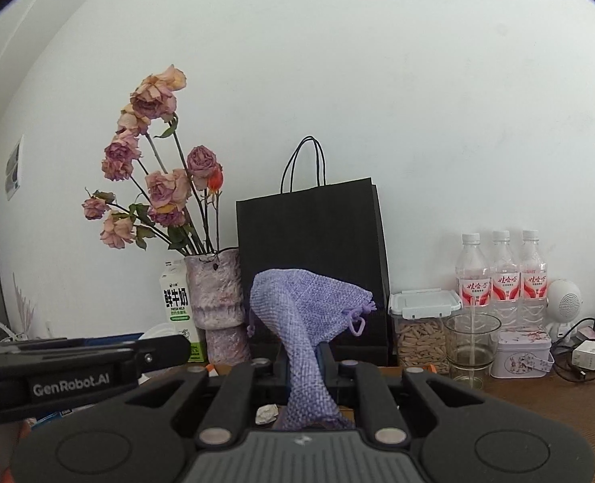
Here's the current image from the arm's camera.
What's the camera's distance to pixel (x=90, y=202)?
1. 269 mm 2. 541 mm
2
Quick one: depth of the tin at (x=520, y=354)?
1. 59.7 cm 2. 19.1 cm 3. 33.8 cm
3
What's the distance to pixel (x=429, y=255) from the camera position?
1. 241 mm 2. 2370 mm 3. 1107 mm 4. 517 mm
4
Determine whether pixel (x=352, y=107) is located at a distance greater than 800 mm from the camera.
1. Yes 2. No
2
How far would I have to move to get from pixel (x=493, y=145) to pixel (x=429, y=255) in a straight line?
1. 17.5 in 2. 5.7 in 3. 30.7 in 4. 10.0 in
4
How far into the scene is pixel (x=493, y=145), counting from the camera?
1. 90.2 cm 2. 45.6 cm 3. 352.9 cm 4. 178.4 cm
2
